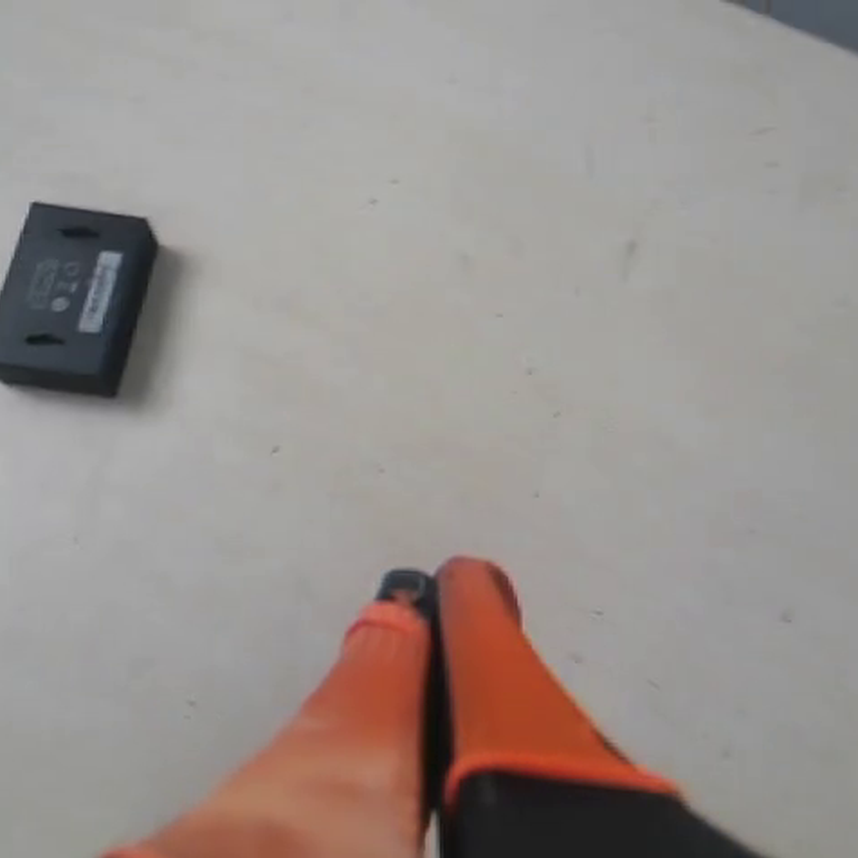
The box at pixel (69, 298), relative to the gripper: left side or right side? left
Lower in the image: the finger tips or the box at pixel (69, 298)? the finger tips
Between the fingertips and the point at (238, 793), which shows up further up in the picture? the fingertips
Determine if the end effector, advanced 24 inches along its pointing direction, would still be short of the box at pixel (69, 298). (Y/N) N
